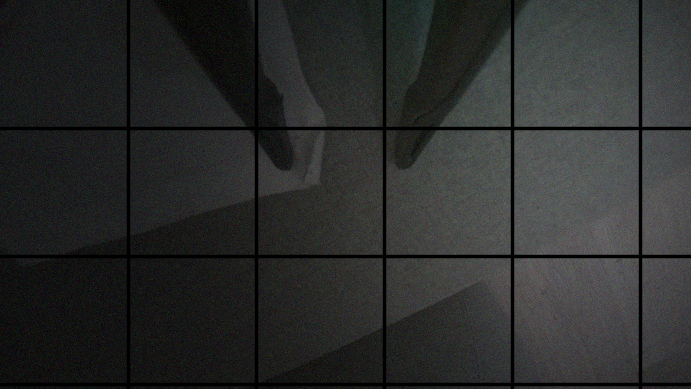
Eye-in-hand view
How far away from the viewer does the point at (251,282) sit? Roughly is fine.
12 centimetres
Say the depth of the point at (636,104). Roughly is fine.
9 centimetres
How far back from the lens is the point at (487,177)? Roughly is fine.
11 centimetres
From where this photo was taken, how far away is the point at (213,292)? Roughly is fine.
12 centimetres
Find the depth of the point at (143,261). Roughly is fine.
12 centimetres
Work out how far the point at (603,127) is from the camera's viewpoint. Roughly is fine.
10 centimetres
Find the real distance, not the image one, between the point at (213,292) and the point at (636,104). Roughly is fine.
19 centimetres
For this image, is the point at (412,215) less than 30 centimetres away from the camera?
yes
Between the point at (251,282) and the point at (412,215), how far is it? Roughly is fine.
8 centimetres
